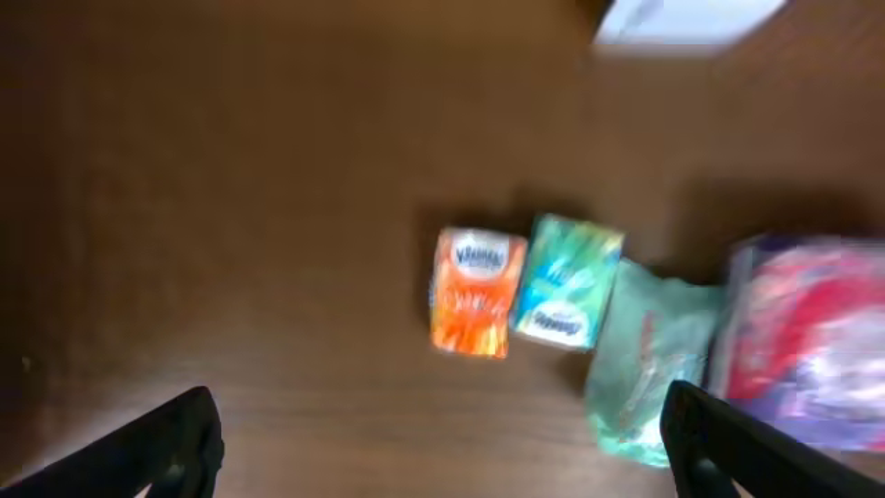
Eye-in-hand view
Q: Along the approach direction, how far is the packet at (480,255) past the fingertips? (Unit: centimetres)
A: 17 cm
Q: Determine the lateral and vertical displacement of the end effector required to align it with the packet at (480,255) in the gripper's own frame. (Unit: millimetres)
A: 22 mm right, then 50 mm down
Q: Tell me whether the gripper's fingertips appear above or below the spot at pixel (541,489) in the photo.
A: above
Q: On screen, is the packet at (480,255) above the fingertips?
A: yes
